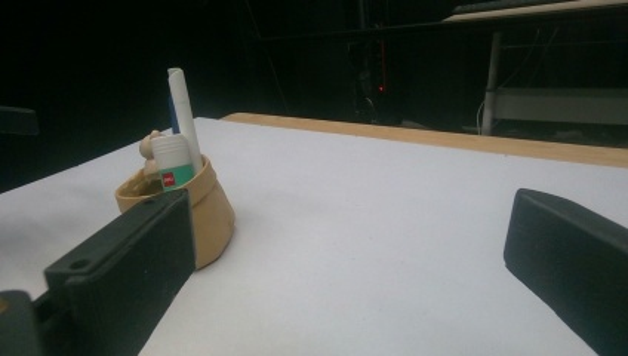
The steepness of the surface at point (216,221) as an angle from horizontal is 87 degrees.
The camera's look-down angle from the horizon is 27 degrees.
